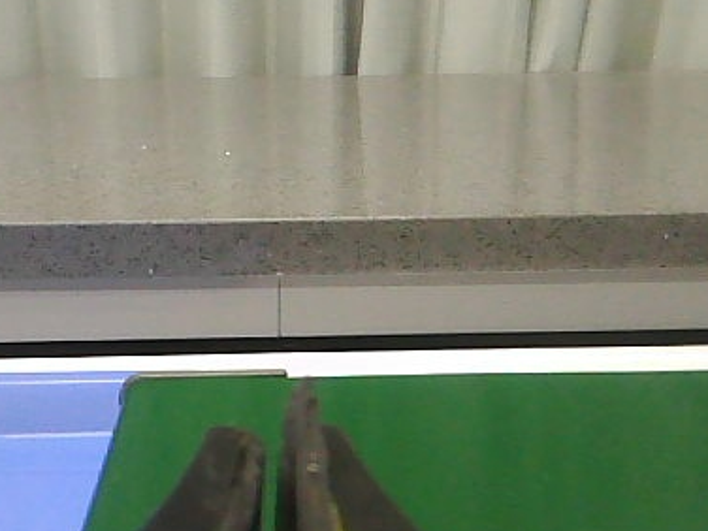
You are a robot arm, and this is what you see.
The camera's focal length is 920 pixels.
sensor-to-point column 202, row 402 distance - 417 millimetres
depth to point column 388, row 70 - 1166 millimetres
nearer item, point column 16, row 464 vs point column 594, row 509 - point column 594, row 509
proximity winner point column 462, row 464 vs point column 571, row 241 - point column 462, row 464
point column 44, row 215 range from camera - 596 millimetres
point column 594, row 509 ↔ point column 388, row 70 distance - 884 millimetres
